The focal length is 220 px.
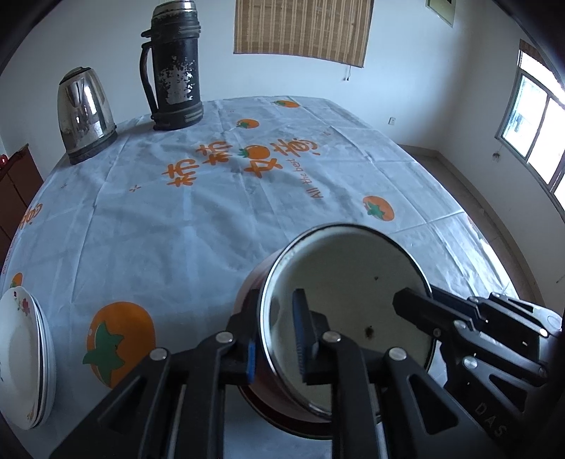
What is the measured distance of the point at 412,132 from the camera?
2.141 m

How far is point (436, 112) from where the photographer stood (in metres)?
1.919

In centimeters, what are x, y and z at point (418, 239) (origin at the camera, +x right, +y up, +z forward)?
(20.5, 0.3, 26.1)

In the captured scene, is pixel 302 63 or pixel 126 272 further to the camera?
pixel 302 63

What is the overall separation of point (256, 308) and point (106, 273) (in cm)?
21.1

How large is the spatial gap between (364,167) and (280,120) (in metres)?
0.248

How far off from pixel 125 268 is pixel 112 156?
33.0 cm

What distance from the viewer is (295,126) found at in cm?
45.2

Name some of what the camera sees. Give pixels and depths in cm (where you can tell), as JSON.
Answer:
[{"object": "table", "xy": [169, 226], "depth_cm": 23.8}, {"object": "red bowl", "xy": [268, 270]}]

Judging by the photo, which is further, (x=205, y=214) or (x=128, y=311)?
(x=205, y=214)

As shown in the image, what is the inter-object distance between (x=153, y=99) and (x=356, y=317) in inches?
22.77

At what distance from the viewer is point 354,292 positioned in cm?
13.0

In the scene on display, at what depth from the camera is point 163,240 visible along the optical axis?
0.226 meters

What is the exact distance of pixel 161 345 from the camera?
155 mm

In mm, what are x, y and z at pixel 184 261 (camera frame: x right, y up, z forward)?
(-96, -21, 211)

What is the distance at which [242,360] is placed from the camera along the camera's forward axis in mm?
69

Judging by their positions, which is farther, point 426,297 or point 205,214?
point 205,214

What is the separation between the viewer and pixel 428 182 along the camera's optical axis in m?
0.366
